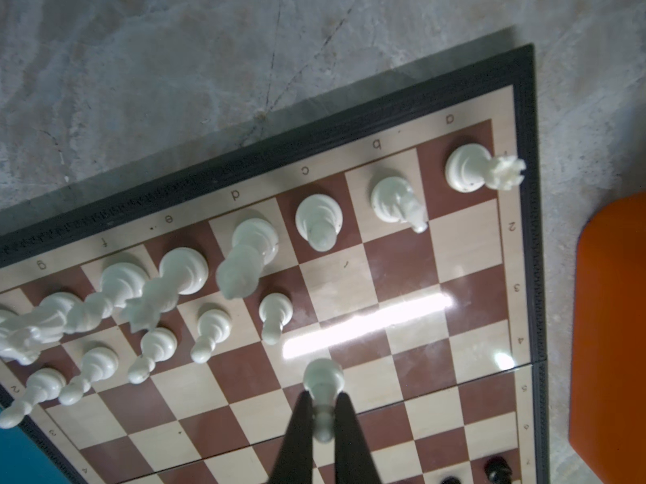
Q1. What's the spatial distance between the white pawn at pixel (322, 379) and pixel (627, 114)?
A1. 177 millimetres.

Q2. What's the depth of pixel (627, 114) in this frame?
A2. 130 millimetres.

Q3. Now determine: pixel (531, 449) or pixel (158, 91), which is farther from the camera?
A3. Pixel (531, 449).

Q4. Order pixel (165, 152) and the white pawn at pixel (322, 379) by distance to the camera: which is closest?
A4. The white pawn at pixel (322, 379).

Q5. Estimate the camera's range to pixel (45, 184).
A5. 125 millimetres.

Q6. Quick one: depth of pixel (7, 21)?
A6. 106 millimetres.

